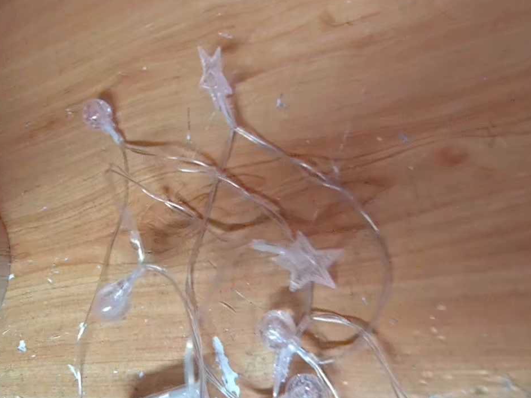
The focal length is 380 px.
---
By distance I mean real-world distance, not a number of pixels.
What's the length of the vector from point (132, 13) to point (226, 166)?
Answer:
around 11.3 cm
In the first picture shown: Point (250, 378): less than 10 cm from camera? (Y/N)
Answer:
N
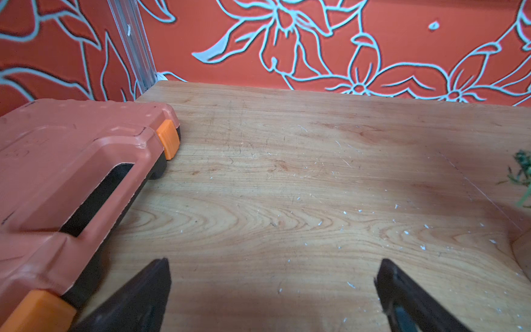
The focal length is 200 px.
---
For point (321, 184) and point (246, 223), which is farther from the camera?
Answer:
point (321, 184)
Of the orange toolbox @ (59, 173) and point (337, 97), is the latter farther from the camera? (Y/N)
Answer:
Y
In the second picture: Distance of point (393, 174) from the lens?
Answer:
around 27.3 cm
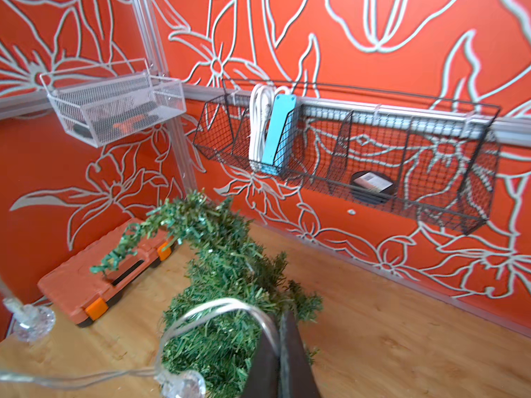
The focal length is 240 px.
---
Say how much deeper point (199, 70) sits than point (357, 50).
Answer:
around 23.5 cm
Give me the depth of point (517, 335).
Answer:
around 47.3 cm
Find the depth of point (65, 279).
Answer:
around 62.6 cm
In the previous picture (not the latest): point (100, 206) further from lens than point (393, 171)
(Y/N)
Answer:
N
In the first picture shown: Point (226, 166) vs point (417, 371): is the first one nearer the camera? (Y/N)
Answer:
N
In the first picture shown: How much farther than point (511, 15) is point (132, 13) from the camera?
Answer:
around 5.1 cm
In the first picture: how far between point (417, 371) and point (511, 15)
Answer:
around 14.3 cm
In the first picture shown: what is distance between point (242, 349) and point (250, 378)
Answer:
around 1.4 cm
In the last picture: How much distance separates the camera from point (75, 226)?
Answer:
around 68.3 cm
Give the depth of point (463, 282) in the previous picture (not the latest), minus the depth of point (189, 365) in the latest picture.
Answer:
-8.6 cm
